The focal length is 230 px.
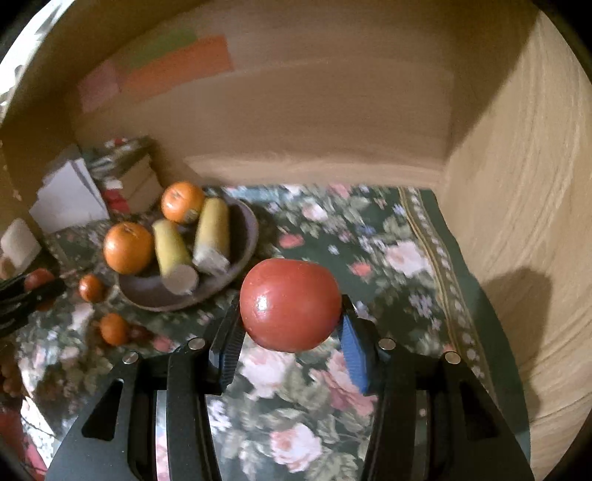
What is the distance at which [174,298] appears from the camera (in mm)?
208

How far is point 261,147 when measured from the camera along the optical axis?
0.33 meters

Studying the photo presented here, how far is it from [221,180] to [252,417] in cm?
36.0

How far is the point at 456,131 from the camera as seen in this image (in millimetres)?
220

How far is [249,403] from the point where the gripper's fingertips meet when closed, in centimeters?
8.6

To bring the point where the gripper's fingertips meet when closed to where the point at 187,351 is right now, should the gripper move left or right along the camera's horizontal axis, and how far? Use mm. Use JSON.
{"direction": "left", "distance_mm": 36}

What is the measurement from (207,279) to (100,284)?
167mm

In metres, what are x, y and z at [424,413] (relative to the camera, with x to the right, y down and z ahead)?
(0.097, 0.120, 0.108)

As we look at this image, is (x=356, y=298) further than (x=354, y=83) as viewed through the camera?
No

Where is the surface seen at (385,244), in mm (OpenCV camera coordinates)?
(112, -1, 249)

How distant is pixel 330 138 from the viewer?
0.990ft

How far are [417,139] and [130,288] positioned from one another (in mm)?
425

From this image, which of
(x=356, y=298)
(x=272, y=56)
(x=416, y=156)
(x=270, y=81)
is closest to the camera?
(x=356, y=298)

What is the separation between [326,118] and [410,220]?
0.600 feet

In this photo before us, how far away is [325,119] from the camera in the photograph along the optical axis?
11.16 inches

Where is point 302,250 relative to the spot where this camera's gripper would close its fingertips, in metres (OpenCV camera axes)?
(0.013, -0.031, 0.123)

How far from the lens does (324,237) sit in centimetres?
26.6

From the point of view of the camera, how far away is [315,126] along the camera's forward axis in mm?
294

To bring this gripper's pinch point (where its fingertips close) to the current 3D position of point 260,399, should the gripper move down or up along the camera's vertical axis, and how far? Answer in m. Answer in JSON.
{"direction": "down", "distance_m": 0.076}

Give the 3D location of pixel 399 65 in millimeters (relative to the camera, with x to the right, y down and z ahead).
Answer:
(143, -233, 201)

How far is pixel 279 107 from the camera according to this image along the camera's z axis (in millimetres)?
282

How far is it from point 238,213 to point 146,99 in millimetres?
282

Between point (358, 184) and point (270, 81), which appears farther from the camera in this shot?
point (358, 184)

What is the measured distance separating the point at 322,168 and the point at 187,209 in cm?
20.7

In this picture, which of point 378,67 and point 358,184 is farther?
point 358,184

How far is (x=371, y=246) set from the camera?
0.818 feet

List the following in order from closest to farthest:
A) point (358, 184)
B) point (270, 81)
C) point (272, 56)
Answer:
point (272, 56) → point (270, 81) → point (358, 184)
